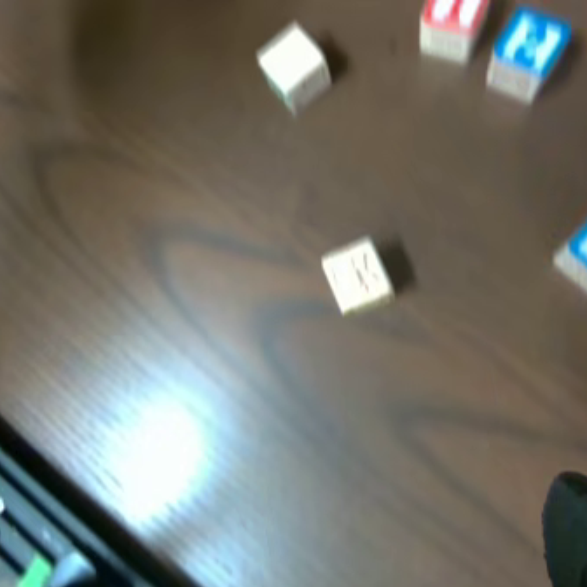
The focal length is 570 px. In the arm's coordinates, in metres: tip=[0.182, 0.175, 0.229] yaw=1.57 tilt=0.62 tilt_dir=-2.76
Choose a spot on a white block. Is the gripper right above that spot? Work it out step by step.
White block: pixel (292, 60)
Going straight down, the gripper lands at: (369, 431)
Gap right in the image ≈ -0.036 m
Gap up in the image ≈ 0.213 m
Image right, in the arm's axes = (cos(yaw), sin(yaw)) = (cos(1.57), sin(1.57)) = (0.001, 1.000)
Image up, in the arm's axes = (-sin(yaw), cos(yaw)) = (-1.000, 0.001)
Move = gap right × image right + gap up × image up = -0.036 × (0.001, 1.000) + 0.213 × (-1.000, 0.001) = (-0.213, -0.036) m
New position = tip + move = (0.182, 0.175) + (-0.213, -0.036) = (-0.031, 0.139) m
Length of the move = √((-0.213)² + (-0.036)²) = 0.216 m
Lined up (within 0.02 m)? 0.216 ≥ 0.02, so no
